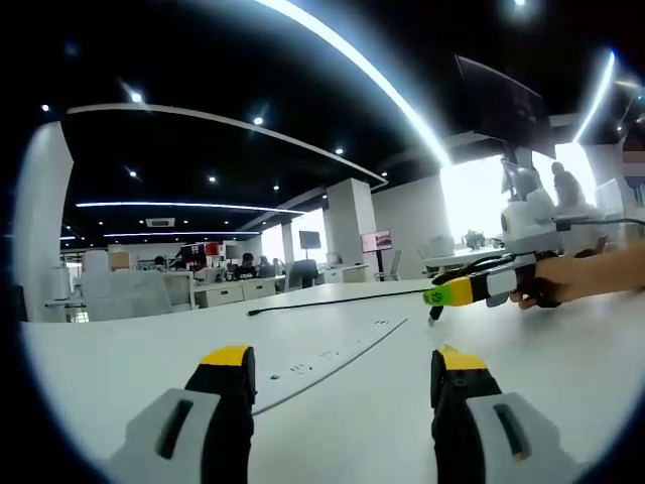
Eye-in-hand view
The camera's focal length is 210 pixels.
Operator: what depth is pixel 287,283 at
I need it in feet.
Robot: Its depth is about 7.7 feet.
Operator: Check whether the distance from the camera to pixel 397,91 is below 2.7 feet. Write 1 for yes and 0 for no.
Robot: 0
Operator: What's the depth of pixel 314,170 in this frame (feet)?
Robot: That's 13.9 feet.
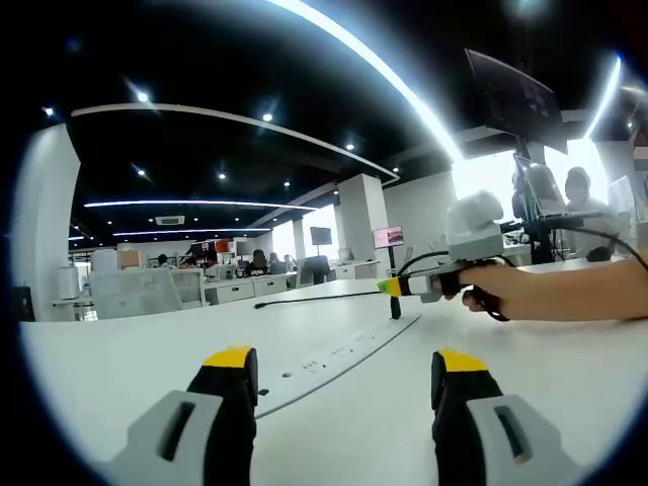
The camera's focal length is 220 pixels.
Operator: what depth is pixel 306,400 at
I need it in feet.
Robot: Its depth is about 0.5 feet.
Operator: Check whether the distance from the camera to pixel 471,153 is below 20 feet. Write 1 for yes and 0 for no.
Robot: 1
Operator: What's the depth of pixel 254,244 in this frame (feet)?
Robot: That's 20.3 feet.
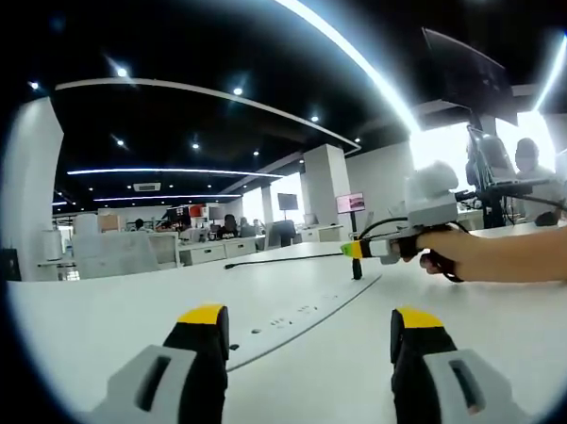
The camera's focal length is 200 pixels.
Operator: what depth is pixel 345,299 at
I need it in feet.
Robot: Its depth is about 0.8 feet.
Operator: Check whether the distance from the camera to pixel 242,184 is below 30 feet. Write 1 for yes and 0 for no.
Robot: 1
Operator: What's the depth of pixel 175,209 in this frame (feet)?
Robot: That's 13.9 feet.
